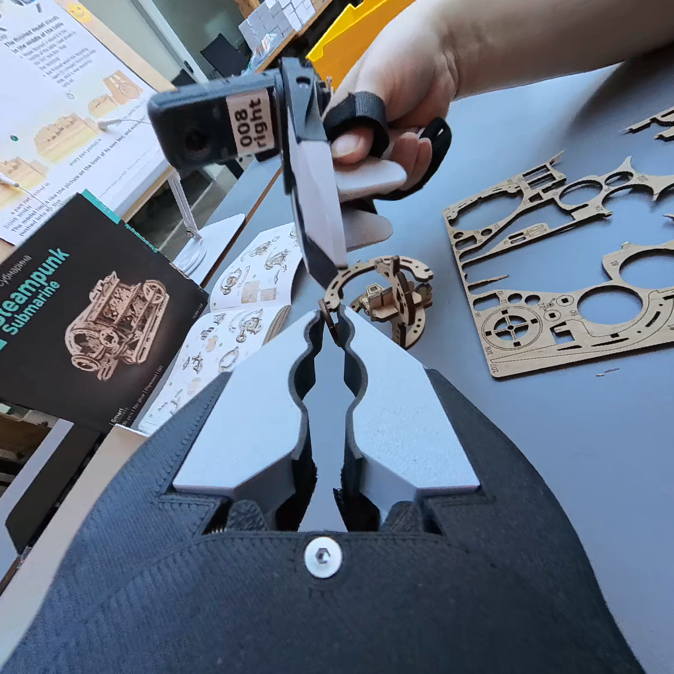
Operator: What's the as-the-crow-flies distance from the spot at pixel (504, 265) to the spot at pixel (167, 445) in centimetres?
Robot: The Euclidean distance from the spot at pixel (504, 265) to the spot at pixel (167, 445) measures 21.7 centimeters.
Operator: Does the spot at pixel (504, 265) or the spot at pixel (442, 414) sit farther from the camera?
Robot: As for the spot at pixel (504, 265) and the spot at pixel (442, 414), the farther away is the spot at pixel (504, 265).
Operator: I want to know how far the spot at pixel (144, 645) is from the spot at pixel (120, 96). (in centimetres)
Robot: Straight-line distance, the spot at pixel (144, 645) to the spot at pixel (120, 96): 56.7 centimeters.
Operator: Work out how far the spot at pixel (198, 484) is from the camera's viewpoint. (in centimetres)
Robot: The distance from the camera to the spot at pixel (198, 484) is 6.4 centimeters.
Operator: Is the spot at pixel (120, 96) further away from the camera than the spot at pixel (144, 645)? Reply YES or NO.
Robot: YES
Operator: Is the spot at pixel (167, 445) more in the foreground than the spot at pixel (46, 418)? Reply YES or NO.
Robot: YES
